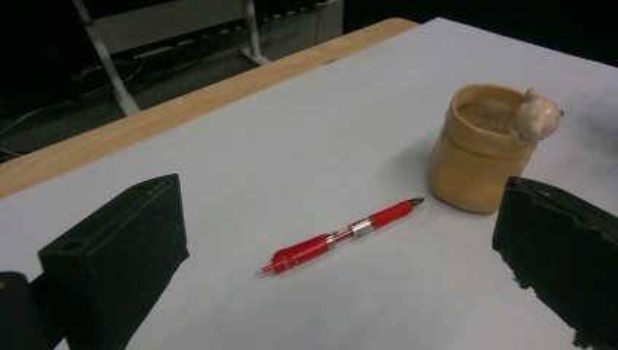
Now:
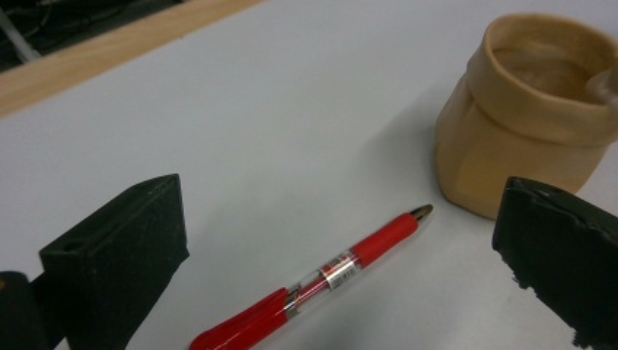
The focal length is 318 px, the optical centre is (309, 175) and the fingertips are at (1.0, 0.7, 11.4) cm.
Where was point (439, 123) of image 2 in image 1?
[432, 151]
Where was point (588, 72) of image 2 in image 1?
[513, 117]
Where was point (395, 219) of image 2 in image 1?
[397, 203]
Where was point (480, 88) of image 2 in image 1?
[448, 126]
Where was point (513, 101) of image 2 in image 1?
[463, 132]
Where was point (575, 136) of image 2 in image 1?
[498, 152]
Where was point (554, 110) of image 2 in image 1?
[484, 137]
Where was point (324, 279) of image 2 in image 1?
[351, 230]
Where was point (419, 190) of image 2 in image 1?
[416, 190]
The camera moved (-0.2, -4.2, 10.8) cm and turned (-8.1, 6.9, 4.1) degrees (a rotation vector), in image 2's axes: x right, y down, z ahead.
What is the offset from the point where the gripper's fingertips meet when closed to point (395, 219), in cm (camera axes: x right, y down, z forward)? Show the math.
Match in image 1: (397, 203)
Lens distortion: small
Corrected for the turn = (397, 203) rotated by (8.1, -6.9, -4.1) degrees = (357, 153)
Parallax in y = 153 - 219 = -66 px
Pixels from centre = 153 - 175 = -22 px
Depth = (focal length * move down - pixels from centre * move ahead) / parallax = (318 * (-4.2) - (-22) * 10.8) / (-66) = (-1335.6 - (-237.6)) / (-66) = -1098 / (-66) = 16.6 cm
Right of the camera = (x - centre x) * depth / focal length = (395 - 309) * 16.6 / 318 = 4.5 cm
Down from the camera = (y - centre y) * depth / focal length = (219 - 175) * 16.6 / 318 = 2.3 cm
From the fingertips = (right, down, depth) - fingertips = (4.5, 2.3, 16.6) - (1.0, 0.7, 11.4) = (3.5, 1.6, 5.2) cm
Between the fingers? no
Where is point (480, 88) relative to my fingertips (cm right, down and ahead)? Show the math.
Match in image 1: (448, 126)
Lens distortion: small
Corrected for the turn = (448, 126) rotated by (8.1, -6.9, -4.1) degrees = (403, 73)
Parallax in x = 403 - 480 = -77 px
Pixels from centre = 403 - 309 = 94 px
Depth = (focal length * move right - pixels from centre * move ahead) / parallax = (318 * (-0.2) - 94 * 10.8) / (-77) = (-63.6 - 1015.2) / (-77) = -1078.8 / (-77) = 14.0 cm
Right of the camera = (x - centre x) * depth / focal length = (480 - 309) * 14.0 / 318 = 7.5 cm
Down from the camera = (y - centre y) * depth / focal length = (88 - 175) * 14.0 / 318 = -3.8 cm
From the fingertips = (right, down, depth) - fingertips = (7.5, -3.8, 14.0) - (1.0, 0.7, 11.4) = (6.5, -4.5, 2.6) cm
Between the fingers? no
